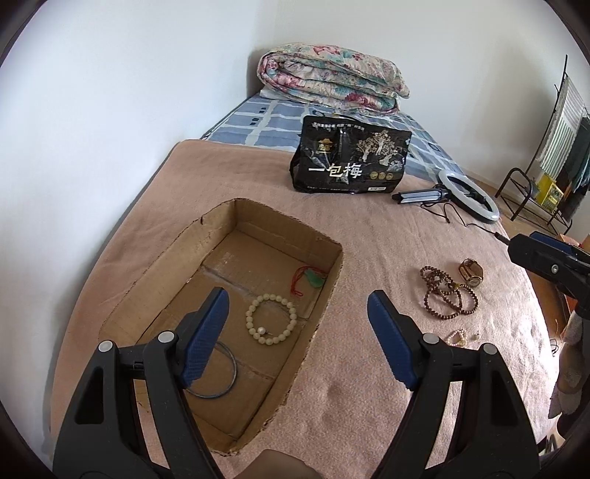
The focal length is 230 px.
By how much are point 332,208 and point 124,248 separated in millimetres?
364

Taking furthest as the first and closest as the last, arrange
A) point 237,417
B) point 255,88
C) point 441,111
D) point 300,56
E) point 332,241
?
1. point 441,111
2. point 255,88
3. point 300,56
4. point 332,241
5. point 237,417

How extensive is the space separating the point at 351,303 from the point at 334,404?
135mm

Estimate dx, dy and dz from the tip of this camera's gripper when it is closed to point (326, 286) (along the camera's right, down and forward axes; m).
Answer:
(0.036, 0.029, 0.131)

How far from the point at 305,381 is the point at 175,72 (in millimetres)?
612

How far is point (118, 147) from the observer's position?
0.920ft

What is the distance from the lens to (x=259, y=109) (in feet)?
2.725

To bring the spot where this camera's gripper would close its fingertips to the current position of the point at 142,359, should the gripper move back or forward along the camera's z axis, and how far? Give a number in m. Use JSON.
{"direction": "back", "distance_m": 0.072}

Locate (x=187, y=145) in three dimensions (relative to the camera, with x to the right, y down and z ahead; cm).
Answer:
(-26.0, -20.8, 47.2)

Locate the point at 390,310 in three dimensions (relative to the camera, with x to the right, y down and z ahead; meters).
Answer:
(0.042, 0.035, 0.091)

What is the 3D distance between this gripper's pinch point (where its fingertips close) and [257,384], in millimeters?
143

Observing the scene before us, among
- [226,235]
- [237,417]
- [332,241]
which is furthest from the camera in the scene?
[226,235]

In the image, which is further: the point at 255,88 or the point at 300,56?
the point at 255,88

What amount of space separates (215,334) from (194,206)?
0.320m

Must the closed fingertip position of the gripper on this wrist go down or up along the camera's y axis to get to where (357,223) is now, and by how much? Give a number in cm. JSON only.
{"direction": "up", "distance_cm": 5.0}

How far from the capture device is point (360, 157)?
1.352 ft

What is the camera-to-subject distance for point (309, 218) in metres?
0.386

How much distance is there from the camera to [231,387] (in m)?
0.185

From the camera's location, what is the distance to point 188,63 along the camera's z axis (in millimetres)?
399

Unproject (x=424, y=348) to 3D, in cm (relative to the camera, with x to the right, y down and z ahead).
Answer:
(4.6, 4.2, 6.4)

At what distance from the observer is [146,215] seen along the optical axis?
0.329m

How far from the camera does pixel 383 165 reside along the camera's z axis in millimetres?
428

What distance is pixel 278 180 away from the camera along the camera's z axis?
44.9 centimetres

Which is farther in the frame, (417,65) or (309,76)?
(417,65)

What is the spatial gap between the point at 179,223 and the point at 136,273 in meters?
0.108

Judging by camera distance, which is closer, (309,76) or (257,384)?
(257,384)

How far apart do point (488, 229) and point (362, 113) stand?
0.808m
